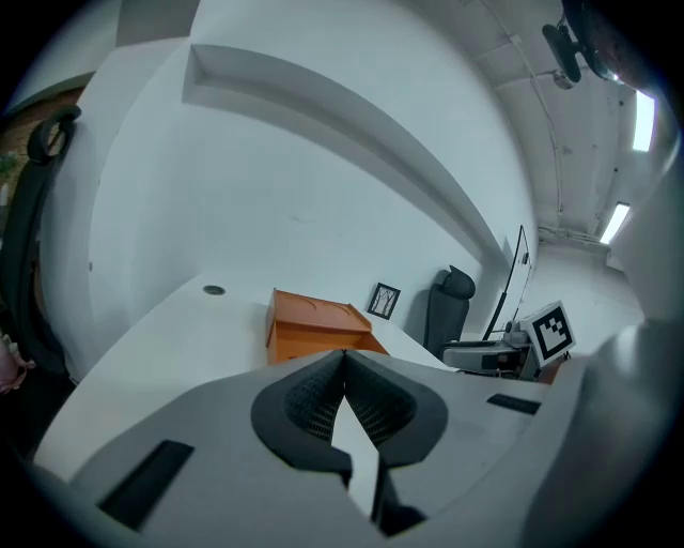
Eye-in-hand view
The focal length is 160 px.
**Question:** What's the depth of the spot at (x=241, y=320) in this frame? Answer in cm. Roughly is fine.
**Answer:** 38 cm.

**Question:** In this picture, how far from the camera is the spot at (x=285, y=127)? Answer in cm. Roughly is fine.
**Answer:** 48 cm.

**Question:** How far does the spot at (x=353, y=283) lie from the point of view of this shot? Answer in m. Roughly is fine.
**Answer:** 0.76 m.

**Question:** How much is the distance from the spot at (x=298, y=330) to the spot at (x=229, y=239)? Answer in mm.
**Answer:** 433 mm.

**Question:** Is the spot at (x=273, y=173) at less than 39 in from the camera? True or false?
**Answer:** True.

